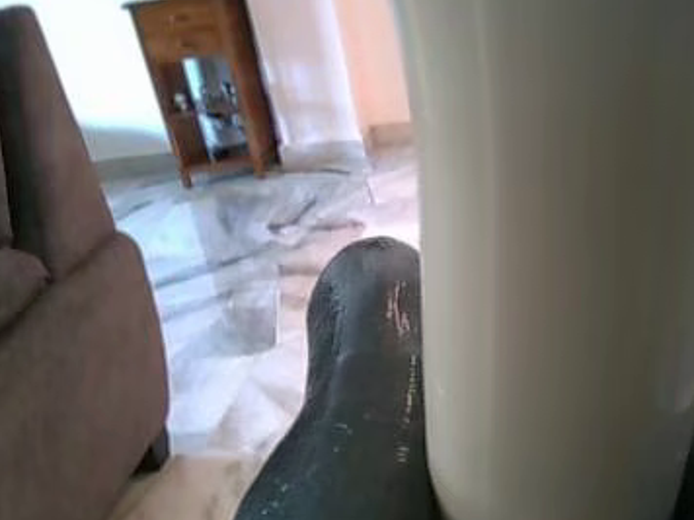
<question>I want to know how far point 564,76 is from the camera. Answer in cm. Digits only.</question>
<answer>5.9</answer>
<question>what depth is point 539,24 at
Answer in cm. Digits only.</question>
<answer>5.8</answer>
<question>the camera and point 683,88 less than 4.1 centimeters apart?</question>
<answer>No.</answer>
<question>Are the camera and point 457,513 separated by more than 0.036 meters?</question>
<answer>Yes.</answer>
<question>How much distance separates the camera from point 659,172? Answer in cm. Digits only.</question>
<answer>6.2</answer>
